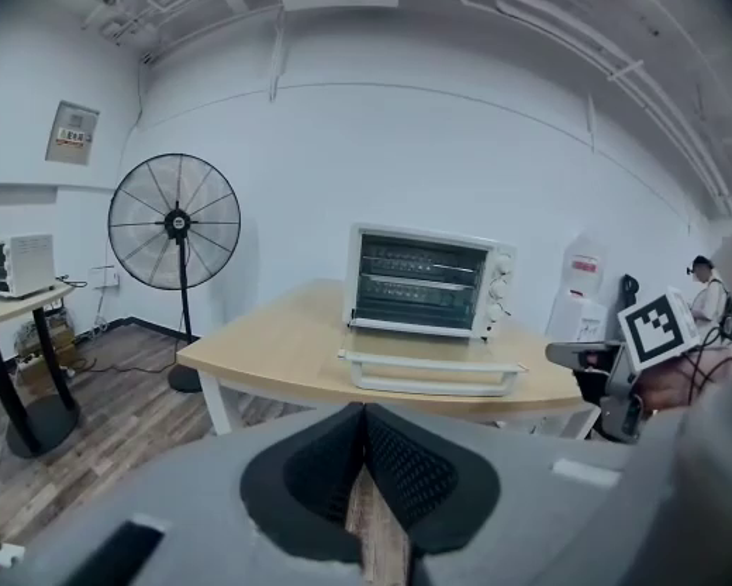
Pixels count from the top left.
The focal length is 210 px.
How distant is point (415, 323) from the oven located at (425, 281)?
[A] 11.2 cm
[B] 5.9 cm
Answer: A
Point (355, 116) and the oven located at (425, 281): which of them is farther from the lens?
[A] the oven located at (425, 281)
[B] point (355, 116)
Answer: B
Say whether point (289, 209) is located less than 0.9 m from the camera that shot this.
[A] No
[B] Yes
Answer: A
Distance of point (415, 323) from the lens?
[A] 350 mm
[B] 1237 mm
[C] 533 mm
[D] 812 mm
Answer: C
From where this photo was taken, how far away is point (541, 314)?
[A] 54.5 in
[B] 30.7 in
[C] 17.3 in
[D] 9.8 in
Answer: A
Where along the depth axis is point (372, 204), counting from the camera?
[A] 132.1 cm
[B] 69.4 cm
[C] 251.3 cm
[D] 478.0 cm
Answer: A
